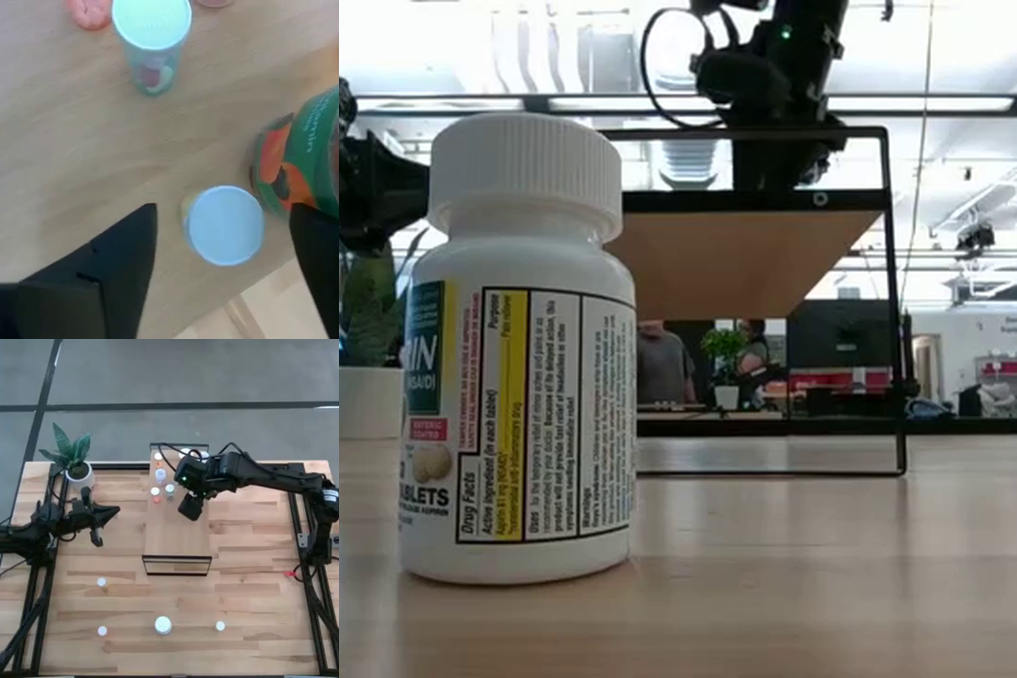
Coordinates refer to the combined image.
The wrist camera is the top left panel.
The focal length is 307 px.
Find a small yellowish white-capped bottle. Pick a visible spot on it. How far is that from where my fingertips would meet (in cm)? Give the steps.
Where the fingertips would meet: pixel (231, 220), depth ≈ 10.9 cm
Small yellowish white-capped bottle: pixel (224, 224), depth ≈ 10.6 cm
Ahead = object depth - fingertip depth = 10.6 - 10.9 = -0.3 cm
Right of the fingertips ≈ -0.3 cm
Down from the fingertips ≈ 0.1 cm
Straight-line distance = sqrt(ahead^2 + right^2 + down^2) = sqrt((-0.3)^2 + (-0.3)^2 + 0.1^2) = 0.4 cm
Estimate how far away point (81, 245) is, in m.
0.16
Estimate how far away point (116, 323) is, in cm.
6.6
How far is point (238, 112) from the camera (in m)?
0.17
